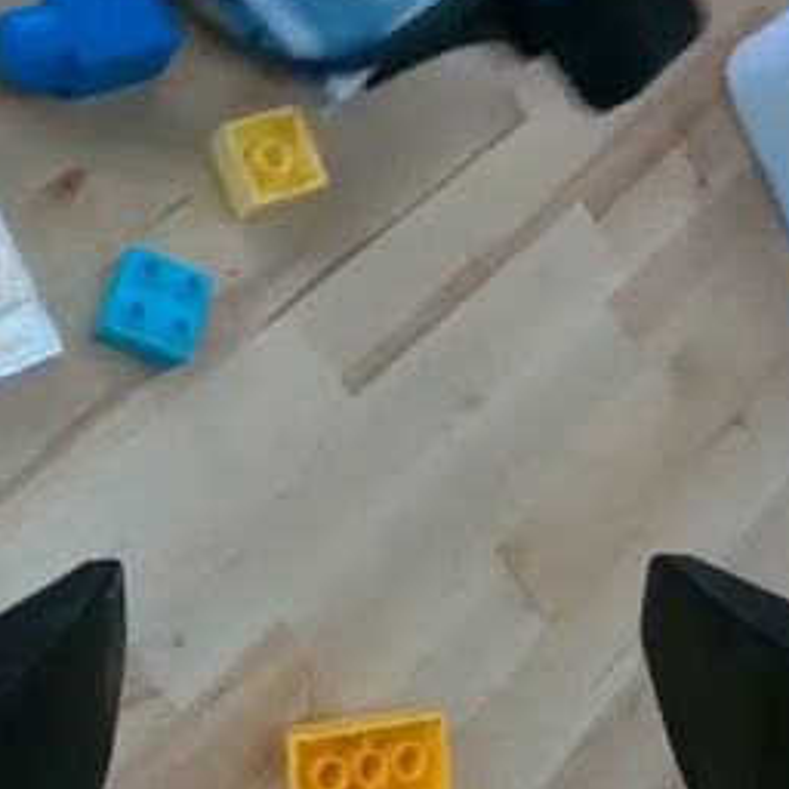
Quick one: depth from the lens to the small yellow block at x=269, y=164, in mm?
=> The depth is 375mm.
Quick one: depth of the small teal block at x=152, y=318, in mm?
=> The depth is 342mm.
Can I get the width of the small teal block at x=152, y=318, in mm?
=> Around 34mm, I'd say.
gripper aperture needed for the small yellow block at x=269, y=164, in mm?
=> About 37mm across.
